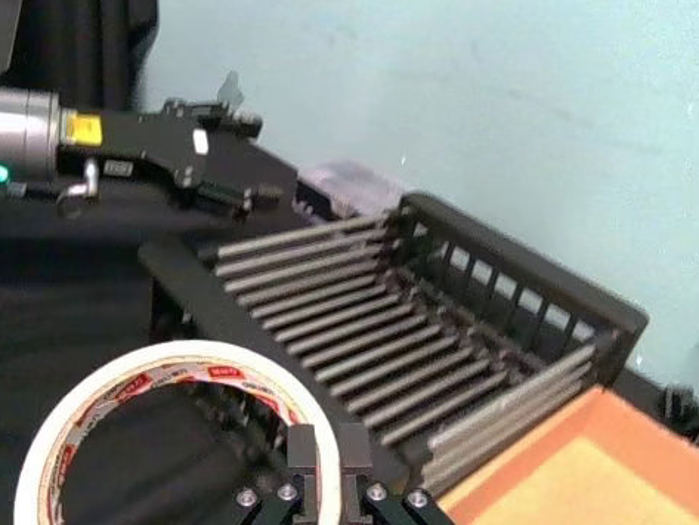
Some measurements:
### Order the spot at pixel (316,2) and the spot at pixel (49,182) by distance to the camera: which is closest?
The spot at pixel (49,182)

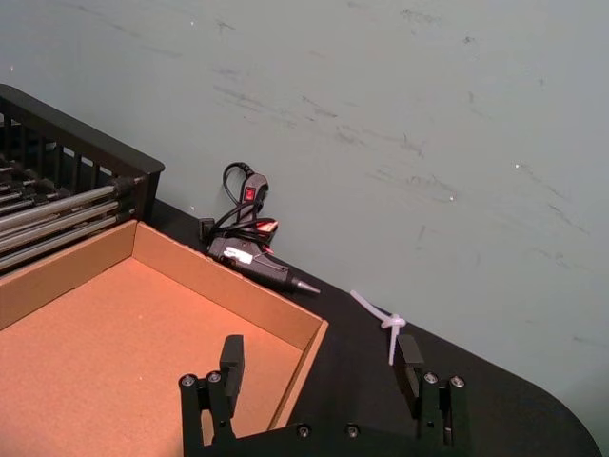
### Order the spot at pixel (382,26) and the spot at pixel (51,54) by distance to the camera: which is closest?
The spot at pixel (382,26)

